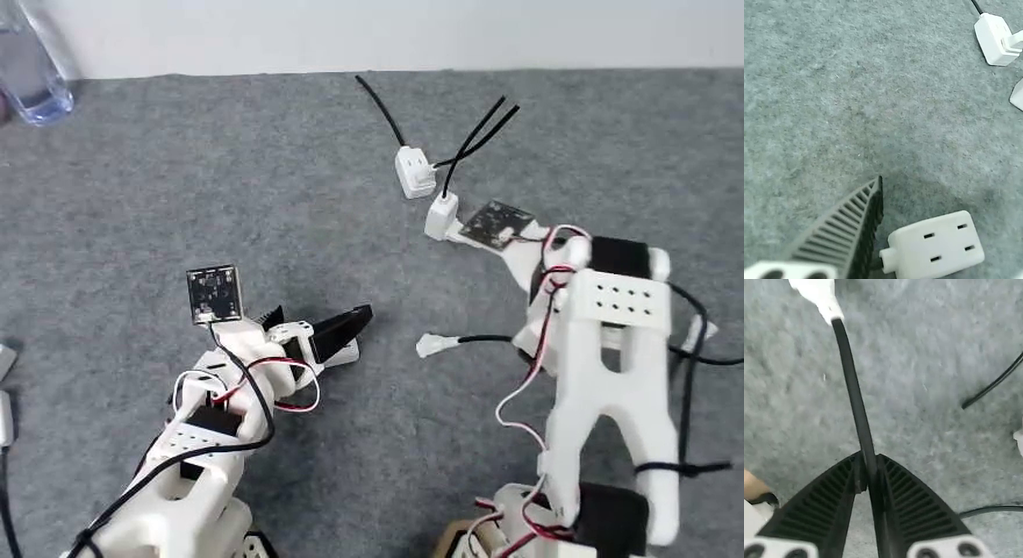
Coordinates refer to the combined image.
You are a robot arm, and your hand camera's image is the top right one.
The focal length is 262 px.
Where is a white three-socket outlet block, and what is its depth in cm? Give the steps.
Location: (931, 243)
Edges: (883, 264), (976, 233)
Size in pixels = √((976 - 883)² + (264 - 233)²) = 98 px
True size ≈ 5.6 cm
Distance from the camera = focal length × true size / size in pixels = 262 × 5.6 / 98 = 15.0 cm
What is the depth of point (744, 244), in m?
0.131
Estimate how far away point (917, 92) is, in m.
0.218
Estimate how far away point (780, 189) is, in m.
0.148
